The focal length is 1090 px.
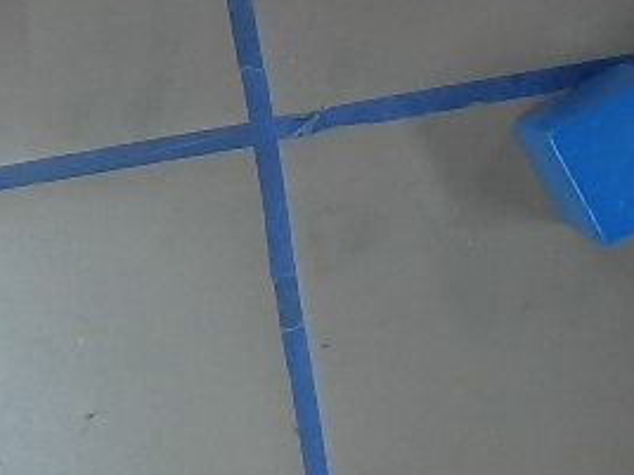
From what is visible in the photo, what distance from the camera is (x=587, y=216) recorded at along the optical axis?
418mm

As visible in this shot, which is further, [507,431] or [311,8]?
[507,431]

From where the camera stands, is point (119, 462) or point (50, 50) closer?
point (50, 50)

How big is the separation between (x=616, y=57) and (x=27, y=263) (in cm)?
25.4

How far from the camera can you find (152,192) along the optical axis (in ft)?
1.489

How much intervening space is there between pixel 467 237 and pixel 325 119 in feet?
0.252

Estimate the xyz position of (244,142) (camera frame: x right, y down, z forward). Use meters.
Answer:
(-0.030, -0.039, 0.453)

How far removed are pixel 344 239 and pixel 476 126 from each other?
70mm

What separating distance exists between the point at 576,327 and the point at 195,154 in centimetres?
17.5

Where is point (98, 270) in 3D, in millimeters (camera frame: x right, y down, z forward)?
(-93, 14, 458)

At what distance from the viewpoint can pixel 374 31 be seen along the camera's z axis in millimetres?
449

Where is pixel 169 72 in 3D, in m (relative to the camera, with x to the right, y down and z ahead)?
(-0.060, -0.068, 0.446)

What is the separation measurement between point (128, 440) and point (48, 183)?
11.9 cm

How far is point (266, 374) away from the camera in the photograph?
0.471 m

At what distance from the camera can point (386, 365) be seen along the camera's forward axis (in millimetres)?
474

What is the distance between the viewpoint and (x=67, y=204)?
452 mm

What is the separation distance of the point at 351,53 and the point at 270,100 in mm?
37

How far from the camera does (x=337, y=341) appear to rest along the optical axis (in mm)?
470

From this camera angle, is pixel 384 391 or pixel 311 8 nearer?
pixel 311 8

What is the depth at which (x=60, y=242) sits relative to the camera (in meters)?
0.455

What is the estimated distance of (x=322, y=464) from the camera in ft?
1.574
